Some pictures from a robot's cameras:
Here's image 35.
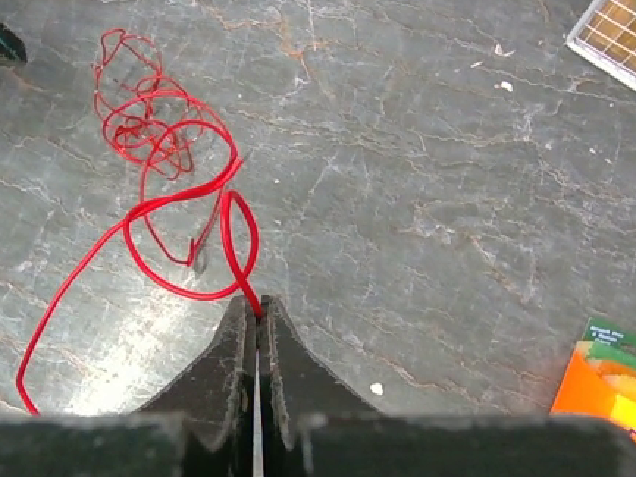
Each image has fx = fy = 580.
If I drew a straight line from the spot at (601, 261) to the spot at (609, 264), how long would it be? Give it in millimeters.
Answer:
4
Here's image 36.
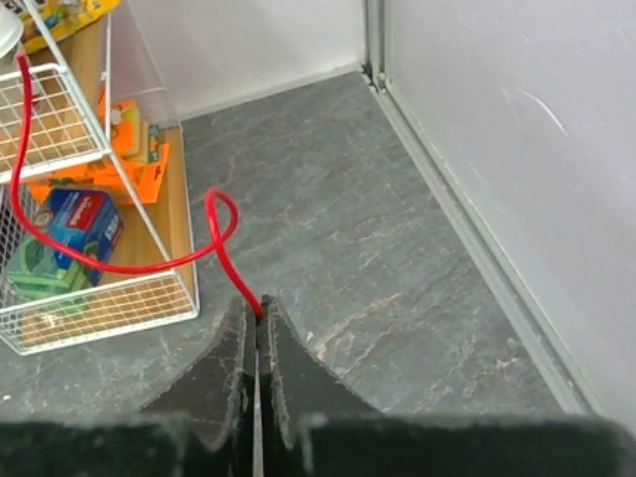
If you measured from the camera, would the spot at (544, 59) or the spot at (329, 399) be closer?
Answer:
spot at (329, 399)
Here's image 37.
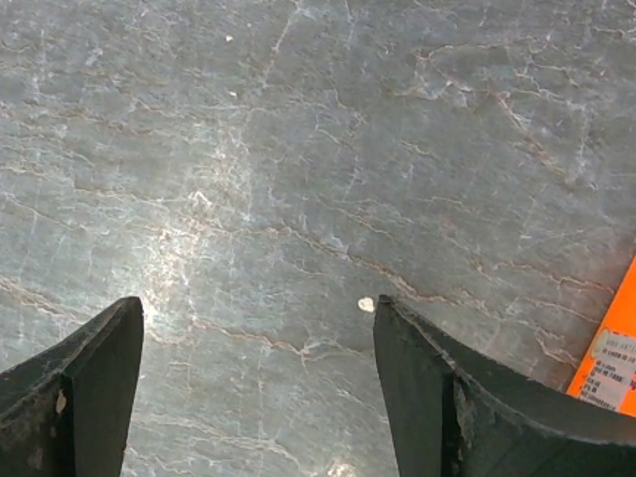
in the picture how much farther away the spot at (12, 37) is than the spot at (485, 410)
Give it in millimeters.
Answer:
191
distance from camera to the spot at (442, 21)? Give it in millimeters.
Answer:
252
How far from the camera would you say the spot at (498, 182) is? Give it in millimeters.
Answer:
249
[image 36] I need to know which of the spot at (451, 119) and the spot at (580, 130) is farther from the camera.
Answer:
spot at (451, 119)
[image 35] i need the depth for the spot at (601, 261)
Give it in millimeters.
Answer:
344
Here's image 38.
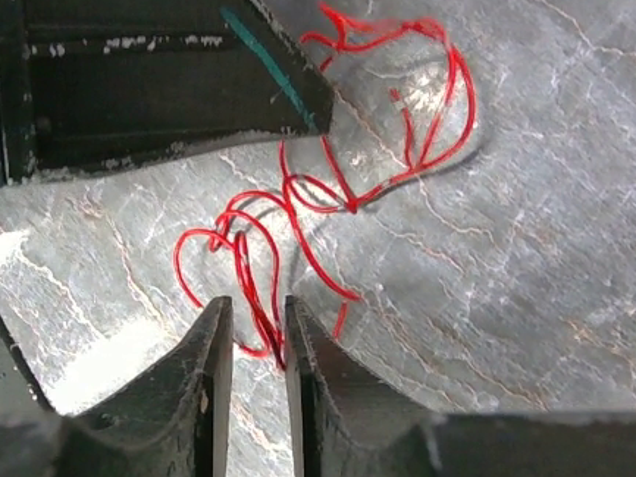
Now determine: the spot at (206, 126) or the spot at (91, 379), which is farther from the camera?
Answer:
spot at (91, 379)
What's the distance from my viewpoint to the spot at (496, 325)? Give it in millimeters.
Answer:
153
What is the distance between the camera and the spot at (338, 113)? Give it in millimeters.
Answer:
162
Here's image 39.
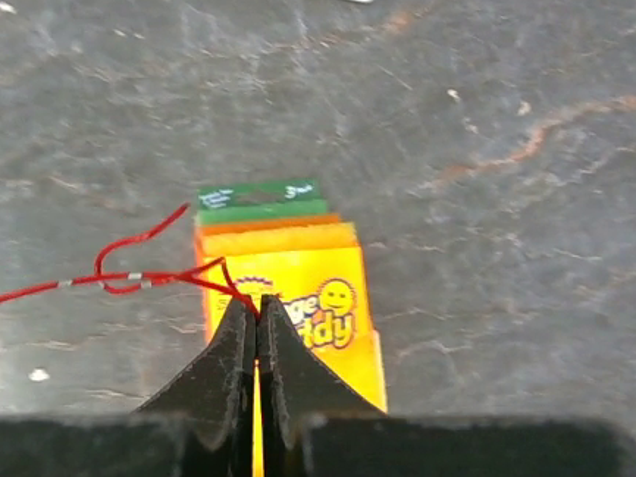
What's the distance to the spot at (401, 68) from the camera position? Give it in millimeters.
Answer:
356
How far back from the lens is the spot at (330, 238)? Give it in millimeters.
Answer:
260
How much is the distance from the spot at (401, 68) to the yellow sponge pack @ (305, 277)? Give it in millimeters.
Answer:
169
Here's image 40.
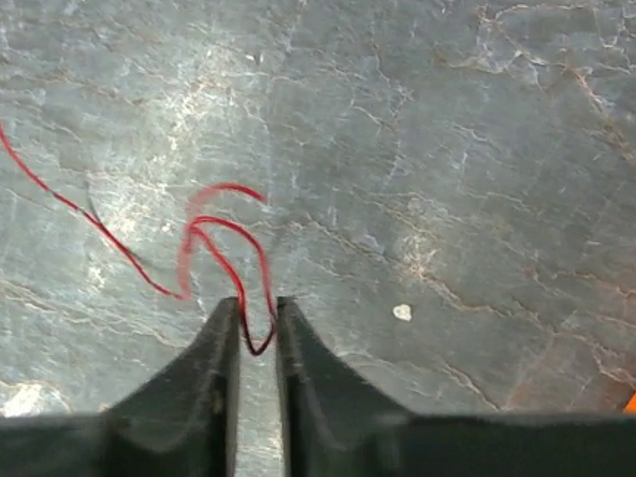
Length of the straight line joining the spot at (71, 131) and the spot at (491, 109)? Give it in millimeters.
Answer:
160
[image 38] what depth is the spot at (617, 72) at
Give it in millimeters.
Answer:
139
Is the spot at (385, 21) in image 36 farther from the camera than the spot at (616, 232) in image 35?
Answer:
yes
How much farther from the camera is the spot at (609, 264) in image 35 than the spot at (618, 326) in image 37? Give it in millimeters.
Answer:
121
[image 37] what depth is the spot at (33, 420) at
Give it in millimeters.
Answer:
77
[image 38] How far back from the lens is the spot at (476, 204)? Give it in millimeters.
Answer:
152
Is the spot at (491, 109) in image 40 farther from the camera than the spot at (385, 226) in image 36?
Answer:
no
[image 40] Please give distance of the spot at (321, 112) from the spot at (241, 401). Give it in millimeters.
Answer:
120
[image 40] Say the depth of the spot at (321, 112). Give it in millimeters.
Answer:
214
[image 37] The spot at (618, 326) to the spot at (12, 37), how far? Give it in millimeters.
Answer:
300
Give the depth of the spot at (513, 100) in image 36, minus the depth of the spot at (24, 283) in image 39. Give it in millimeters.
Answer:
243
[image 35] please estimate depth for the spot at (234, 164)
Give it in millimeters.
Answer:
353
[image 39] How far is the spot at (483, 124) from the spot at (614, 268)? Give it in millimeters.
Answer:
121
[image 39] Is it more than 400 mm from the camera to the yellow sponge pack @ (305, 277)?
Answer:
no
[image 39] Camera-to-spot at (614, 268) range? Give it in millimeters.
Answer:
371
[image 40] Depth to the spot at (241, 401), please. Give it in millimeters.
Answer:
235
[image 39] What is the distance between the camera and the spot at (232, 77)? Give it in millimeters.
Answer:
329
